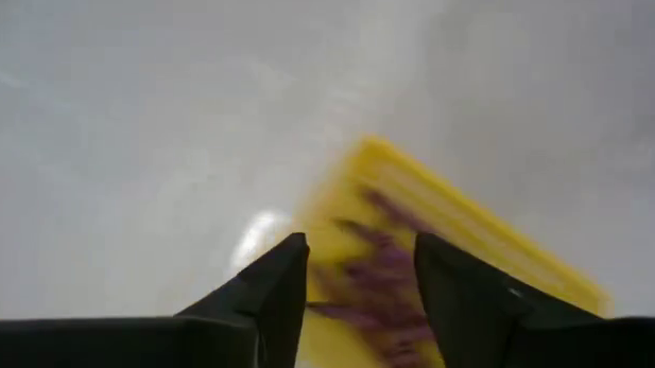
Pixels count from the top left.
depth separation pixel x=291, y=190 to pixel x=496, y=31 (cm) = 4.7
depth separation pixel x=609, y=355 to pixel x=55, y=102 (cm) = 19.4
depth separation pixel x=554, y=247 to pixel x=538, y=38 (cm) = 4.7
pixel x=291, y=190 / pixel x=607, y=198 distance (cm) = 21.3
